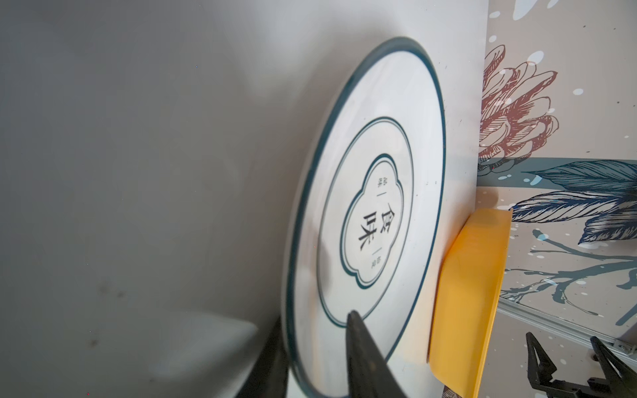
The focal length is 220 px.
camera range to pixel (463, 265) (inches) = 12.6
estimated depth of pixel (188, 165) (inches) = 2.2
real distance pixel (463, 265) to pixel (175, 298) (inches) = 14.4
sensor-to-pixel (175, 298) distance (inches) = 2.4
